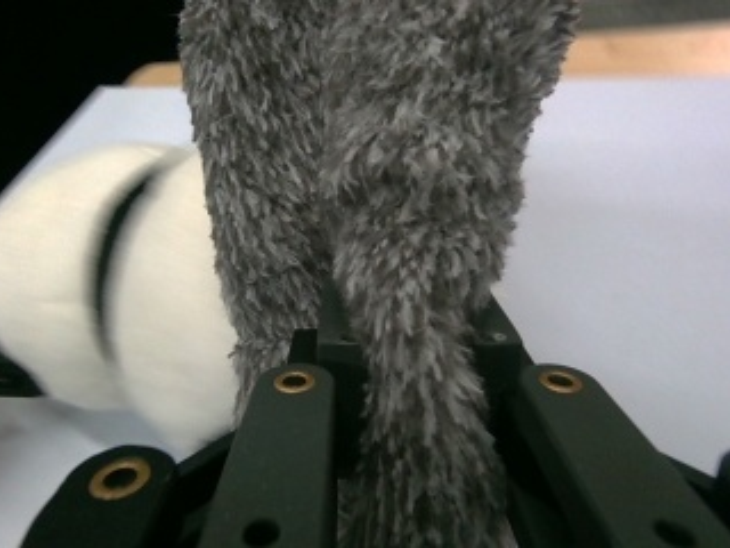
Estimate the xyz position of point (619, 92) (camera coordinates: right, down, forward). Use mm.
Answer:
(144, -103, 282)

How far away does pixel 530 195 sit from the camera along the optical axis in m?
0.265

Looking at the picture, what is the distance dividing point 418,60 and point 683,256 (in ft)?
0.623

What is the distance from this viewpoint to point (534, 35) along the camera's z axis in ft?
0.255

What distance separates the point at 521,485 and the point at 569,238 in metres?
0.194

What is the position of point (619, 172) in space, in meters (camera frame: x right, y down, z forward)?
(0.129, -0.051, 0.252)

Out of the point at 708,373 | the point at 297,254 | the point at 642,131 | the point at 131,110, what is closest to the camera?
the point at 297,254

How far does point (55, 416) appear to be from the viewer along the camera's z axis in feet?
1.005

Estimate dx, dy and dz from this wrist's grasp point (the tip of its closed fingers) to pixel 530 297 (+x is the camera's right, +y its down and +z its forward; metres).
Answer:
(0.070, 0.005, 0.120)

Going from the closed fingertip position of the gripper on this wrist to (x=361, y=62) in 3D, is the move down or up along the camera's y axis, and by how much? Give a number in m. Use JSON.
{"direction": "up", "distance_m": 0.044}

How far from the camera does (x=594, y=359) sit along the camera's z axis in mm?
207

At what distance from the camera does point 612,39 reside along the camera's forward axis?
13.35 inches

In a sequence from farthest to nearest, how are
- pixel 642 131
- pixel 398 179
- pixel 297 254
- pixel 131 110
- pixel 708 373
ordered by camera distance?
pixel 131 110 > pixel 642 131 > pixel 708 373 > pixel 297 254 > pixel 398 179

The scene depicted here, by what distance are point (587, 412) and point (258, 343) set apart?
73 millimetres

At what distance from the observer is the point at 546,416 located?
0.214 ft

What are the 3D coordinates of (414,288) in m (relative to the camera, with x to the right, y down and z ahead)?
(0.008, 0.002, 0.078)

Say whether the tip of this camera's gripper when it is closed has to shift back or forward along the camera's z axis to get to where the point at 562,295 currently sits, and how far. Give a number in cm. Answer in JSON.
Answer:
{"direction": "forward", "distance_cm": 11.5}

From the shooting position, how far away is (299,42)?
96 millimetres

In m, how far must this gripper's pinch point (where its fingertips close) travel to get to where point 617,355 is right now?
0.136

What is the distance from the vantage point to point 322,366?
7.9 cm

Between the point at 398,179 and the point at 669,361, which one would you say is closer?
the point at 398,179

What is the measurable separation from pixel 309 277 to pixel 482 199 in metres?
0.044

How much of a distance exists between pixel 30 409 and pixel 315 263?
0.310m

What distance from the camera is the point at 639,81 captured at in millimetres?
281

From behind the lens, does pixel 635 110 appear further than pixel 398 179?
Yes

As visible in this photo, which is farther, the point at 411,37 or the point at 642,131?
the point at 642,131

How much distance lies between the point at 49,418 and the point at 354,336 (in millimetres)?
312
